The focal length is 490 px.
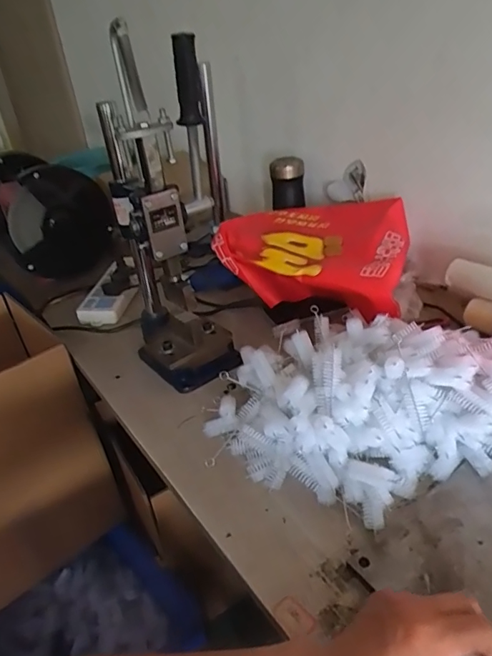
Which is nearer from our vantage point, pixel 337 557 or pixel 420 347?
pixel 337 557

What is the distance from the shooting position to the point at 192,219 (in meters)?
1.234

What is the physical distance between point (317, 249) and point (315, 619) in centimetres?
58.9

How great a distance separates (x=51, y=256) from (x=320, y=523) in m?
0.846

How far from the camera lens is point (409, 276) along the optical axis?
90.1cm

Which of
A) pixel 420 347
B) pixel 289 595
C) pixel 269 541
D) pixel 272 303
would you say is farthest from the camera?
pixel 272 303

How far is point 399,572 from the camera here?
444 millimetres

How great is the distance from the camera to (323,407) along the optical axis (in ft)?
1.767

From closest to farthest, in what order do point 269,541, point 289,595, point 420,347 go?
point 289,595, point 269,541, point 420,347

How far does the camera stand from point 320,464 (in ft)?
1.704

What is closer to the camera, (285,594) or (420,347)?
(285,594)

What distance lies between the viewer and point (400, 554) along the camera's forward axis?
1.505 feet

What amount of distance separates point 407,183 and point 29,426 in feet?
2.699

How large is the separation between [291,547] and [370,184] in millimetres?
750

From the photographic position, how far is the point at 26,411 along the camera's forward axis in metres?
0.814

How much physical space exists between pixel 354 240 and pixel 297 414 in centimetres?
47.0

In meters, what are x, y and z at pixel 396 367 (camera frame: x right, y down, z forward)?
(0.159, 0.042, 0.513)

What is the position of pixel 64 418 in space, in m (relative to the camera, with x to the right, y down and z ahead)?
(-0.325, 0.162, 0.869)

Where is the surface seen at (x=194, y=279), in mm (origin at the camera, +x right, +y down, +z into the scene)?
(-110, -104, 1033)

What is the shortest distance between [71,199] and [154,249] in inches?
18.86

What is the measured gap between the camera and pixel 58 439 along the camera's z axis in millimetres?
877

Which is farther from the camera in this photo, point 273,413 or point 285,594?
point 273,413

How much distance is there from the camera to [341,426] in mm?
515
